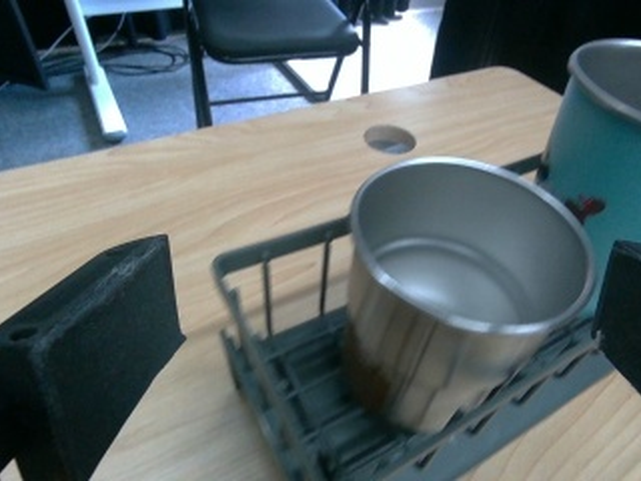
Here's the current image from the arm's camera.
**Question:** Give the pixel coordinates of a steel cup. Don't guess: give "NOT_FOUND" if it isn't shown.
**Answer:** (465, 287)

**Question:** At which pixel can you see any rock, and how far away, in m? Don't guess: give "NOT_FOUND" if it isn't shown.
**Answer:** NOT_FOUND

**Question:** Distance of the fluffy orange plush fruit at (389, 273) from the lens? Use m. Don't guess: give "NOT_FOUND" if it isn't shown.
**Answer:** NOT_FOUND

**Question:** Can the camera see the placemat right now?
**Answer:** No

